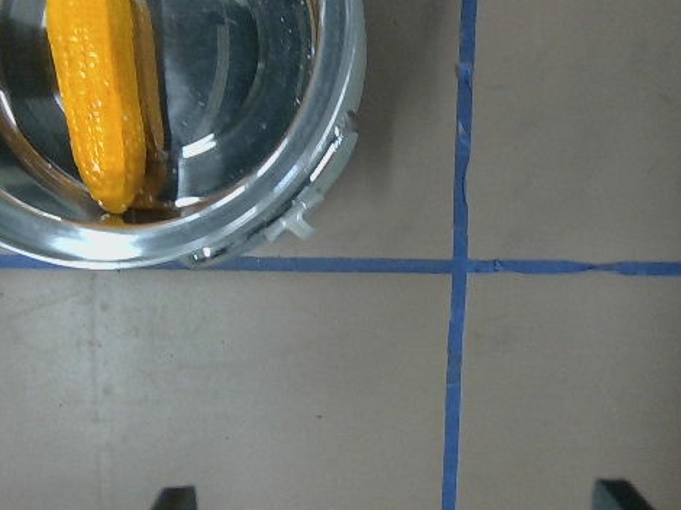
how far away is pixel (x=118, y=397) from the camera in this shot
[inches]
The depth is 18.5in.
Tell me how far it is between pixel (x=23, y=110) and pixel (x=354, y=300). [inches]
Straight line: 9.3in.
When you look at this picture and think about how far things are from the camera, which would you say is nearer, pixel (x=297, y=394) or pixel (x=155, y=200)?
Closer: pixel (x=155, y=200)
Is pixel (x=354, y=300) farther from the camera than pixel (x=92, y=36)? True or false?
true
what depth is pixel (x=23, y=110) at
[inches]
I'd estimate 15.6in.
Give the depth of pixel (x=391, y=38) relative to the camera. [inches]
Estimated at 16.9in.
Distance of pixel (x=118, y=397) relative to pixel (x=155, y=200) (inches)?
About 6.2in, straight-line.
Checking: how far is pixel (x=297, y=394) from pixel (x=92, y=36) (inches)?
My estimate is 10.3in.
